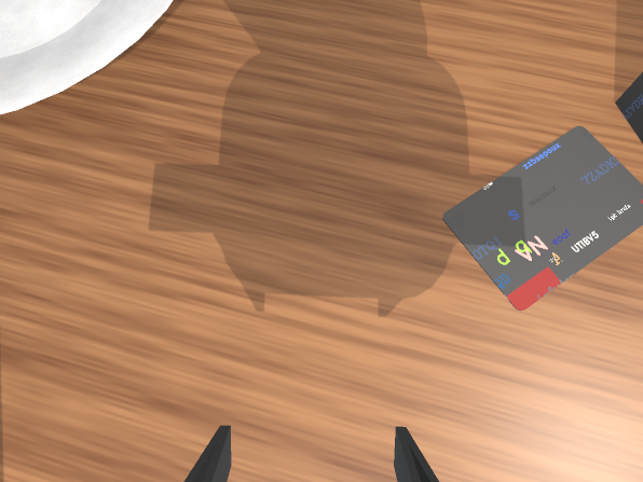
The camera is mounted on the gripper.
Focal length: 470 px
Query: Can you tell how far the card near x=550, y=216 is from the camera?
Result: Approximately 0.212 m.
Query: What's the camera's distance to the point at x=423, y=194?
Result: Estimated at 0.219 m.
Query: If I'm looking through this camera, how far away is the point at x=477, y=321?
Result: It's 0.199 m away.
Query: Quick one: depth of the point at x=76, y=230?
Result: 0.219 m from the camera.
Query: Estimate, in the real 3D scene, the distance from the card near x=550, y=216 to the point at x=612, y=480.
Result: Straight line: 0.107 m.
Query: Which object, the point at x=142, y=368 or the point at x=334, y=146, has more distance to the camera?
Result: The point at x=334, y=146, by depth.
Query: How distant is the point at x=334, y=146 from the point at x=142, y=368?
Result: They're about 0.132 m apart.
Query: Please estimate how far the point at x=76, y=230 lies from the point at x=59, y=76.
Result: I'd say 0.076 m.
